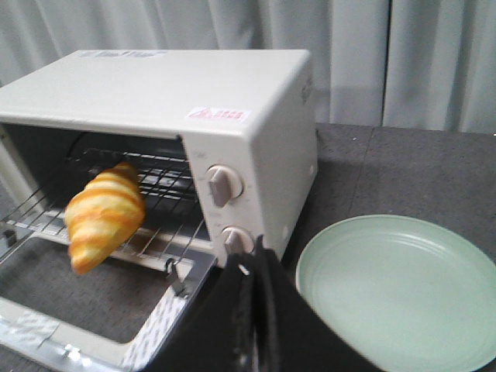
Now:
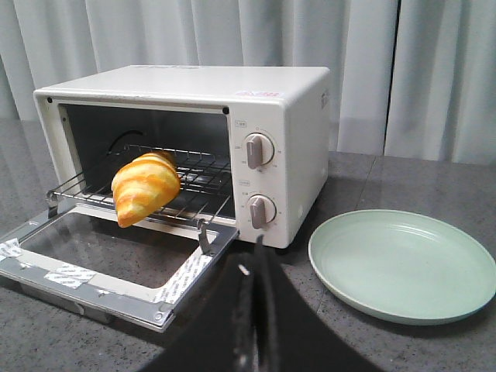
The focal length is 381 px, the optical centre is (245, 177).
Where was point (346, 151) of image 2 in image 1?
[339, 122]
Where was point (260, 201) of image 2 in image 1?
[235, 235]
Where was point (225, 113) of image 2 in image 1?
[180, 140]
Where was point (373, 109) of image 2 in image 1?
[369, 76]
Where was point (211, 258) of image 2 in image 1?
[184, 302]
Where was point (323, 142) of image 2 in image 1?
[309, 137]
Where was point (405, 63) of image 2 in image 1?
[406, 21]
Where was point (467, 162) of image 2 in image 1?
[477, 131]
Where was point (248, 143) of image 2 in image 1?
[211, 183]
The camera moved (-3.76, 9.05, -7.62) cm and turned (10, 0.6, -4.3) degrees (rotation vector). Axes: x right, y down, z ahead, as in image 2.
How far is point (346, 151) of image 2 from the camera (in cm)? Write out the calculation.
Same point in image 1: (339, 122)
Lens distortion: small
Corrected for the turn = (339, 122) rotated by (-10, -0.6, 4.3) degrees = (335, 196)
Shift in y = 196 - 151 = 45 px
Pixels from centre = 196 - 177 = 19 px
Depth = (focal length * move down - pixels from centre * move ahead) / shift = (381 * 9.05 - 19 * (-7.62)) / 45 = (3448.05 - (-144.78)) / 45 = 3592.83 / 45 = 79.8 cm
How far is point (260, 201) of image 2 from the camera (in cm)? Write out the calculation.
Same point in image 1: (235, 235)
Lens distortion: small
Corrected for the turn = (235, 235) rotated by (-10, -0.6, 4.3) degrees = (223, 304)
Shift in y = 304 - 201 = 103 px
Pixels from centre = 304 - 177 = 127 px
Depth = (focal length * move down - pixels from centre * move ahead) / shift = (381 * 9.05 - 127 * (-7.62)) / 103 = (3448.05 - (-967.74)) / 103 = 4415.79 / 103 = 42.9 cm
